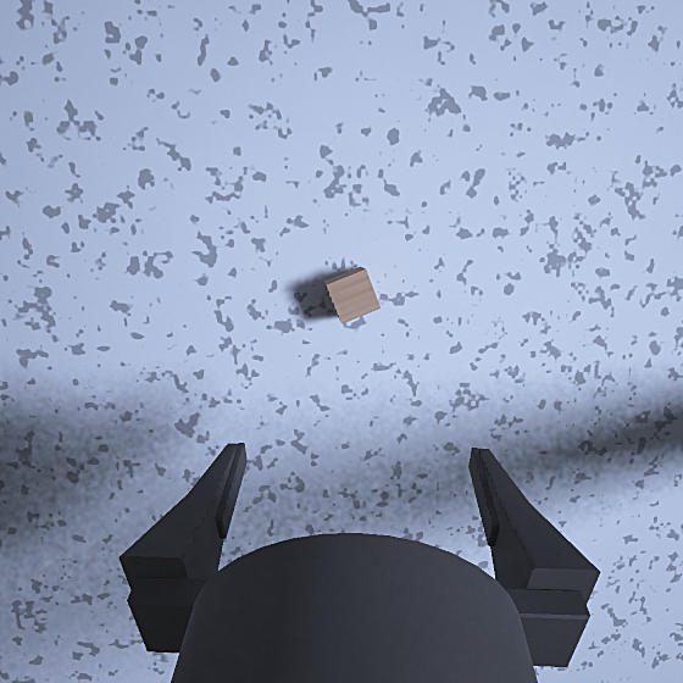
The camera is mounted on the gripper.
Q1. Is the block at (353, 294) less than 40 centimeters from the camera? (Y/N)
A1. Y

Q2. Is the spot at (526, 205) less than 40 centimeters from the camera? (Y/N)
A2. Y

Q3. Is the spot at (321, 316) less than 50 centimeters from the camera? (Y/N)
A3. Y

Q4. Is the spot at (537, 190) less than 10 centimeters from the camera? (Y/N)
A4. N

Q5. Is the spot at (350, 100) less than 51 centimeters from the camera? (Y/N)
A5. Y

